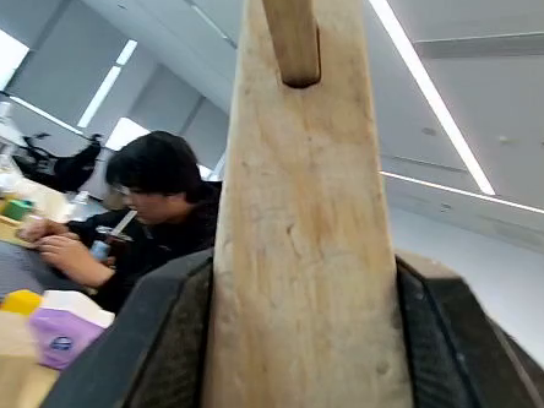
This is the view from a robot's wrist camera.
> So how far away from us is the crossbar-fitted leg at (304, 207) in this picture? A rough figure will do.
91 millimetres
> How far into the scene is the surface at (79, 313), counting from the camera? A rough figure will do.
602 millimetres
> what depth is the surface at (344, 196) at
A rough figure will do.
91 millimetres
